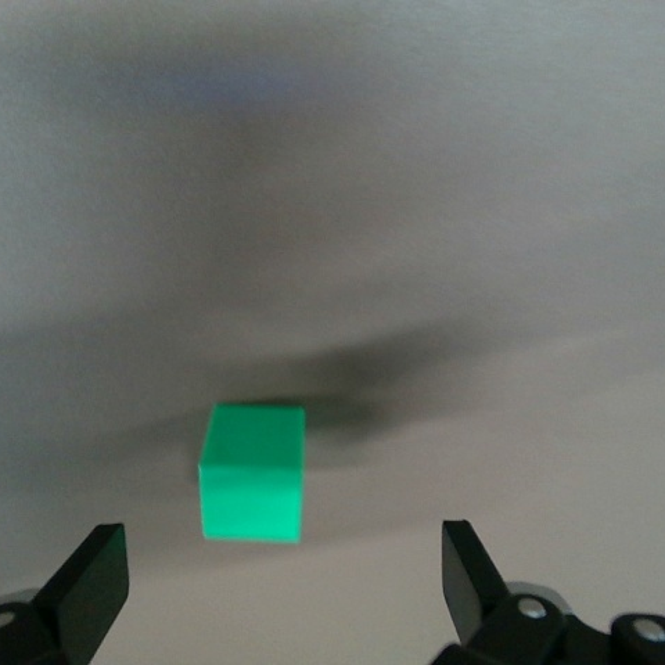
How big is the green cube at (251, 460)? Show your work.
Actual span ≈ 5.0 cm
Endpoints: (249, 539), (253, 406)
Span in pixels = √((253 - 249)² + (539 - 406)²) = 133 px
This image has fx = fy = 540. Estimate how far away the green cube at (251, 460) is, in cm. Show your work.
Distance from the camera = focal length · actual span / span in pixels = 540 · 5.0 / 133 = 20.3 cm
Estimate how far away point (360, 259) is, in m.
0.185
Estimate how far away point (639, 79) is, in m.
0.157
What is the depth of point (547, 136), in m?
0.165
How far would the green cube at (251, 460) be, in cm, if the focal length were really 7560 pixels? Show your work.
Distance from the camera = focal length · actual span / span in pixels = 7560 · 5.0 / 133 = 284.2 cm
